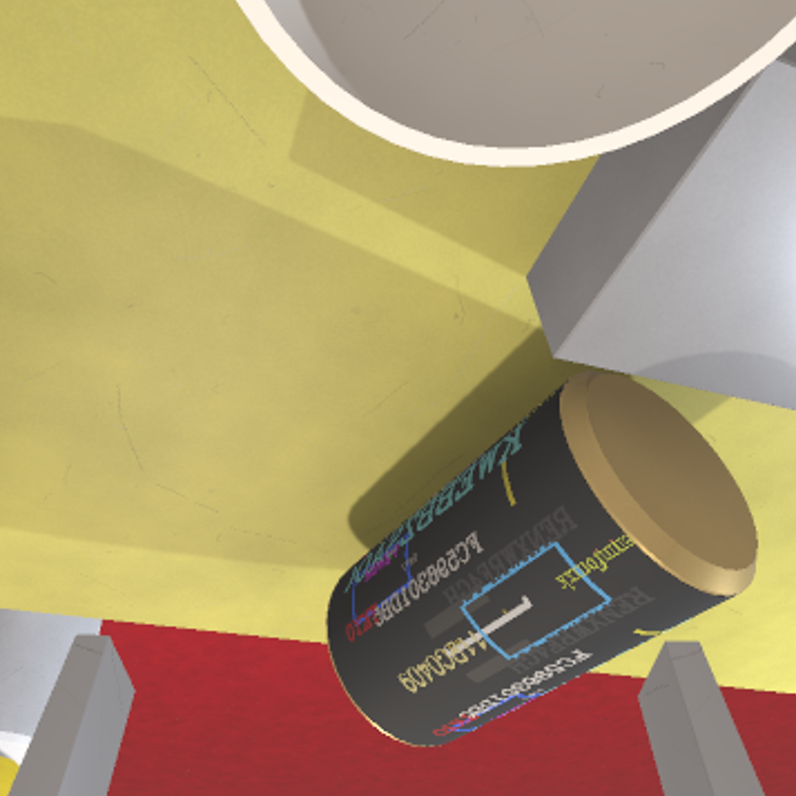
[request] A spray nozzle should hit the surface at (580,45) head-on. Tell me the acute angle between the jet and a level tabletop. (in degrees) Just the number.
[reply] 25
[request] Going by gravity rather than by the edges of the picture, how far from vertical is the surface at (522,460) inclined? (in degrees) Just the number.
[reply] 5
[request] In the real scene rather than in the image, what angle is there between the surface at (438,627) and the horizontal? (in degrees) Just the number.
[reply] 53
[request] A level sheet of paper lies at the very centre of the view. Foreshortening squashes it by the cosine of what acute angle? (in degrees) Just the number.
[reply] 48
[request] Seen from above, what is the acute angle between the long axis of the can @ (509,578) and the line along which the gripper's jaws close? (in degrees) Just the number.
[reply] 56
